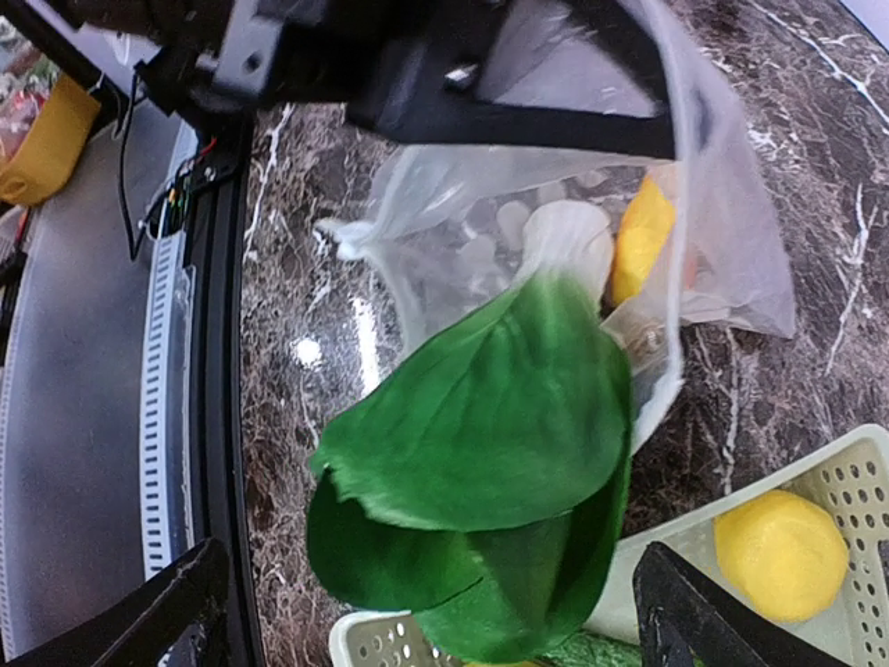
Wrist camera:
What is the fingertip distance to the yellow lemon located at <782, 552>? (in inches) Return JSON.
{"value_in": 7.7}

